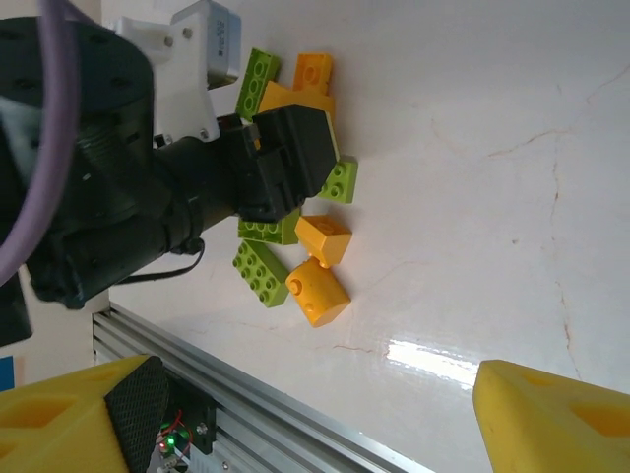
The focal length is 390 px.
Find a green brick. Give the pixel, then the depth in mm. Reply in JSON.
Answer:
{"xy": [261, 273], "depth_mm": 353}

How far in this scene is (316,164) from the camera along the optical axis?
0.25 metres

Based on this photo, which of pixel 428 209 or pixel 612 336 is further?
pixel 428 209

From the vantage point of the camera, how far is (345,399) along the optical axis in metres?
0.32

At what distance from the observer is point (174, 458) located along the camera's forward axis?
516 millimetres

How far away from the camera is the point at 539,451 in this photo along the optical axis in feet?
0.22

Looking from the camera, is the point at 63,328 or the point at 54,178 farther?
the point at 63,328

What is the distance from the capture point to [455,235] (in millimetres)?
249

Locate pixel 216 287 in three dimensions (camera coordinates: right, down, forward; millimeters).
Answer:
(-110, 57, 439)

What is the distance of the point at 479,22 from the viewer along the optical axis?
0.755 ft

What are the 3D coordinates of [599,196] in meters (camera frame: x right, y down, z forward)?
(0.147, -0.020, 0.196)

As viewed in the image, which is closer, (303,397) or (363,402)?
(363,402)

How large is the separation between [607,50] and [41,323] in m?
0.82

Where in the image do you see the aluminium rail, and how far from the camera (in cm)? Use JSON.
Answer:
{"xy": [246, 404], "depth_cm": 42.0}

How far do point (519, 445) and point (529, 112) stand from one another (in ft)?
0.65

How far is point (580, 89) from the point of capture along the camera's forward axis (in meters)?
0.20

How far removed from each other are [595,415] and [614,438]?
1.1cm

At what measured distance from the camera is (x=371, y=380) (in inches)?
11.84

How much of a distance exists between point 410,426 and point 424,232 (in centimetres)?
14.2
